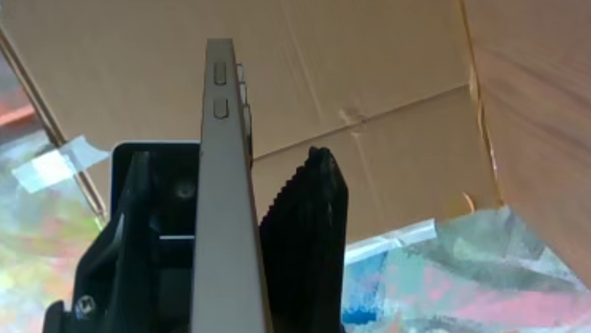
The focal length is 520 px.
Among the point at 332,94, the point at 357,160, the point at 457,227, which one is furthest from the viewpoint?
the point at 457,227

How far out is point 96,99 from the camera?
0.698m

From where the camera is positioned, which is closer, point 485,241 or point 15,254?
point 15,254

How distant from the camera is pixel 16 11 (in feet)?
2.074

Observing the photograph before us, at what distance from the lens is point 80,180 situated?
0.750 m

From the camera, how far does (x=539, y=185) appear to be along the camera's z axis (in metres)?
0.685

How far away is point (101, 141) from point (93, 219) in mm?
146

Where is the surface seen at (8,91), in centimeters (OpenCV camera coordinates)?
(-41.7, -11.0, 69.8)

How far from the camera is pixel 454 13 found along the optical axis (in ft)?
2.335

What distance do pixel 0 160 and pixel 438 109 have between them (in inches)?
26.00

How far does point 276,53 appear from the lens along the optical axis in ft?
2.317

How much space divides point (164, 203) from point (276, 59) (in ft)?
1.772

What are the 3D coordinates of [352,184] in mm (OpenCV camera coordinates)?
(84, 27, 816)

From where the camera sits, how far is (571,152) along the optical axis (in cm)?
57.2

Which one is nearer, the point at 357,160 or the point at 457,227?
the point at 357,160

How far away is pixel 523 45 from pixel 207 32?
370mm

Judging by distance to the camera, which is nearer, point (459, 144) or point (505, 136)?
point (505, 136)

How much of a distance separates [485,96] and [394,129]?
127 mm

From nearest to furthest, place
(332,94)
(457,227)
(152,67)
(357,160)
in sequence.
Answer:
1. (152,67)
2. (332,94)
3. (357,160)
4. (457,227)

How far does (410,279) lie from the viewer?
0.924m

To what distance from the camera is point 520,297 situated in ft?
3.140

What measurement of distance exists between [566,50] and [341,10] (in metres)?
0.278

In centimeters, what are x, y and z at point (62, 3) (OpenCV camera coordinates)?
(-30.3, -21.3, 63.6)
